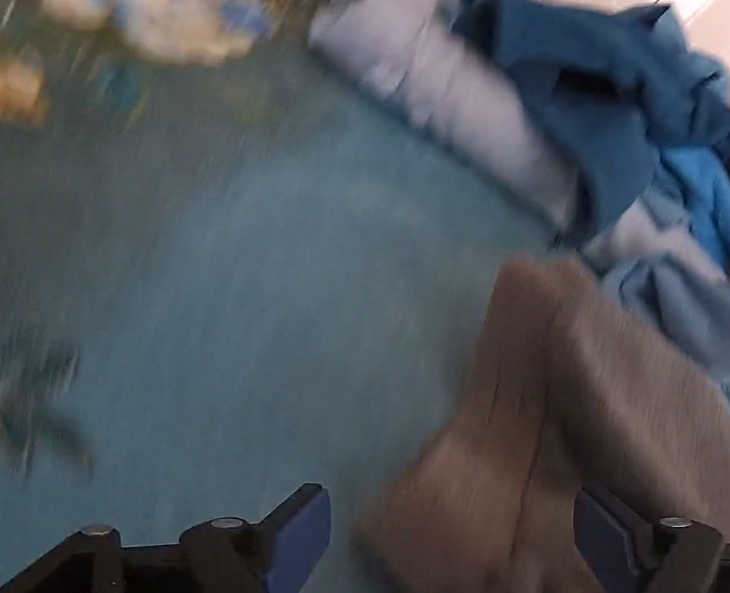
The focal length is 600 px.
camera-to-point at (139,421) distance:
186 mm
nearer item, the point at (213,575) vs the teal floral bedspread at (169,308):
The point at (213,575)
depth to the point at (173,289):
231 mm
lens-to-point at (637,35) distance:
414 mm
